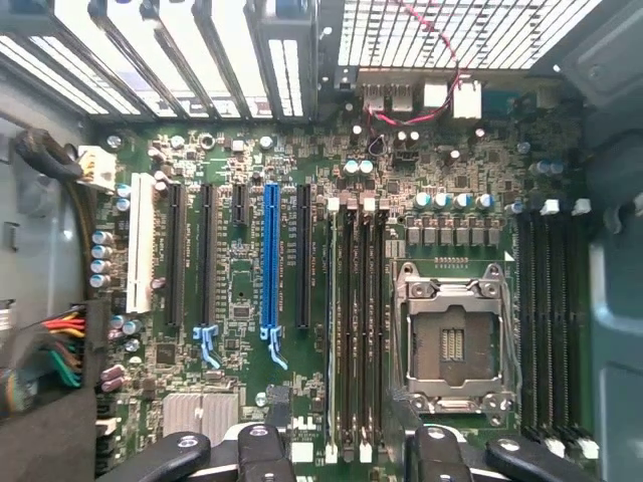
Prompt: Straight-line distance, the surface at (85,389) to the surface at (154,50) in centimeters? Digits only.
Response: 18.5

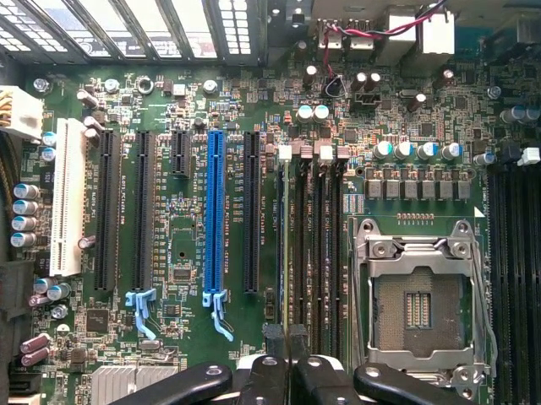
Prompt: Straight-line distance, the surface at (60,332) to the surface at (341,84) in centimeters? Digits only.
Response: 21.3

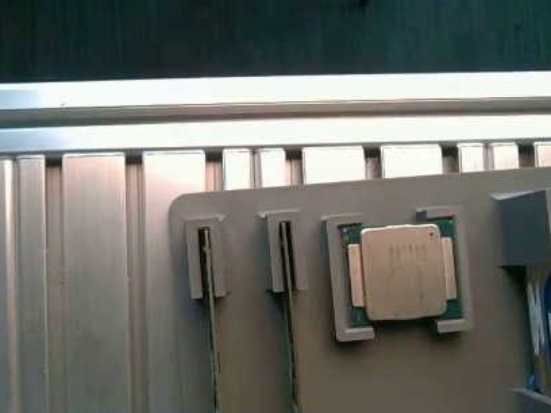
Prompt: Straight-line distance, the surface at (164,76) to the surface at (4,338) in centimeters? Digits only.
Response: 94.4

